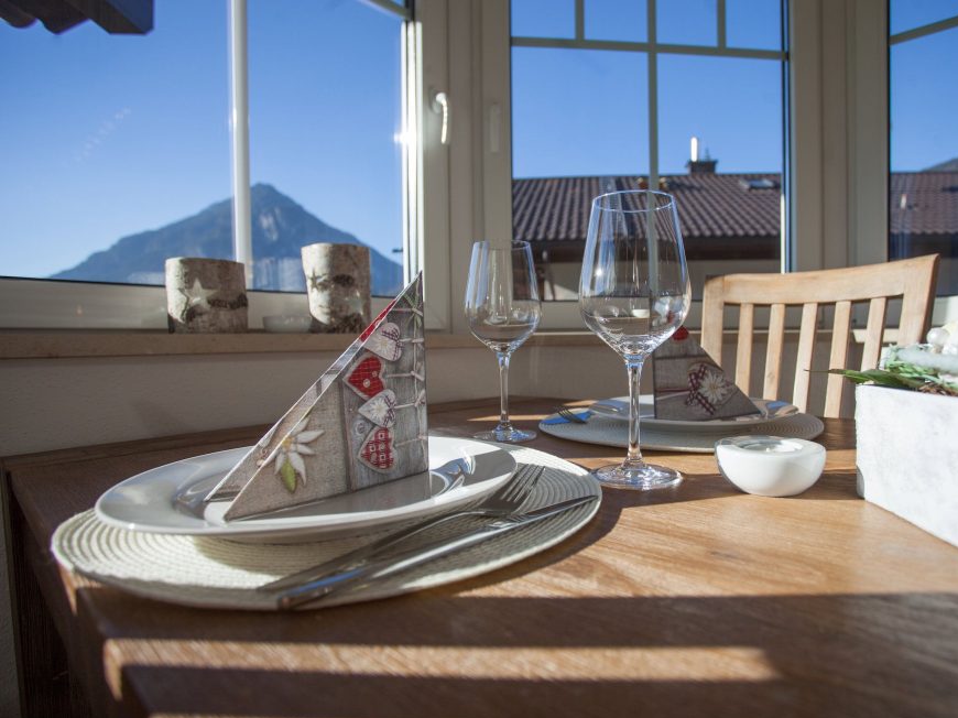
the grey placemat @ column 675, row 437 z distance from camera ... 84.5 centimetres
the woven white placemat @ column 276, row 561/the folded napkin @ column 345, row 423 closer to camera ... the woven white placemat
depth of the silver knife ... 42.0 centimetres
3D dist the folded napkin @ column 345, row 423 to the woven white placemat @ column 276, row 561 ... 11.5 centimetres
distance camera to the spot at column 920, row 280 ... 119.1 centimetres
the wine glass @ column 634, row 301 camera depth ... 62.7 centimetres
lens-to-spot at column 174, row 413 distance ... 104.7 centimetres
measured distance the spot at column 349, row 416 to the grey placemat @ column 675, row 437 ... 43.4 centimetres
